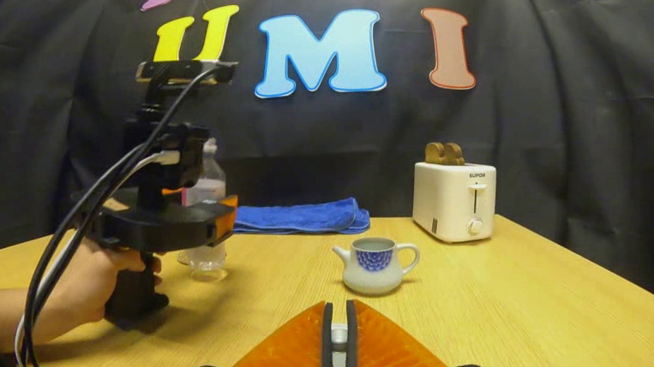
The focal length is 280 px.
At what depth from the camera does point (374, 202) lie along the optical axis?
0.724m

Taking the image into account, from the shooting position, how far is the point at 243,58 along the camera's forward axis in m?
0.683

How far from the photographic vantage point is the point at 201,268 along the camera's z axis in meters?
0.350

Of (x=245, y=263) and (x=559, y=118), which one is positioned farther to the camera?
(x=559, y=118)

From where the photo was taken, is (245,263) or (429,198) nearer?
(245,263)

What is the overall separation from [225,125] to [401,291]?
64.5cm

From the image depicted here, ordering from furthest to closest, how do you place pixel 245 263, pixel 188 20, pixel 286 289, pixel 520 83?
pixel 188 20 > pixel 520 83 > pixel 245 263 > pixel 286 289

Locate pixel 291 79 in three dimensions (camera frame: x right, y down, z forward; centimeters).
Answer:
(-9.6, -31.4, 68.2)

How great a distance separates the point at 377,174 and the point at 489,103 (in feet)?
1.361

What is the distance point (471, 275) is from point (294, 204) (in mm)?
515

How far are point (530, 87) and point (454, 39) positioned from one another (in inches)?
10.95

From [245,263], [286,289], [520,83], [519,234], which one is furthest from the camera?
[520,83]

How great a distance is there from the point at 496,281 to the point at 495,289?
24 mm

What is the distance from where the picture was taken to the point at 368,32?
2.139 ft

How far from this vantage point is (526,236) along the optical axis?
1.535 ft

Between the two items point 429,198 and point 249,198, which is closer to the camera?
point 429,198

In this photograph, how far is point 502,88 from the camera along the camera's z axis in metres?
0.653

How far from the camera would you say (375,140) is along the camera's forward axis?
2.273ft

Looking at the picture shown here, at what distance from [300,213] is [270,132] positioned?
0.258m

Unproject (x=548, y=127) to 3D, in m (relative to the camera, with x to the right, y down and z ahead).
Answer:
(0.623, -0.185, 0.574)

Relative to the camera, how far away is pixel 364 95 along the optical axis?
2.219ft

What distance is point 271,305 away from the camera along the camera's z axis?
0.981 ft

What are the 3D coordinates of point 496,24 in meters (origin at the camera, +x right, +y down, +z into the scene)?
(0.543, -0.591, 0.615)
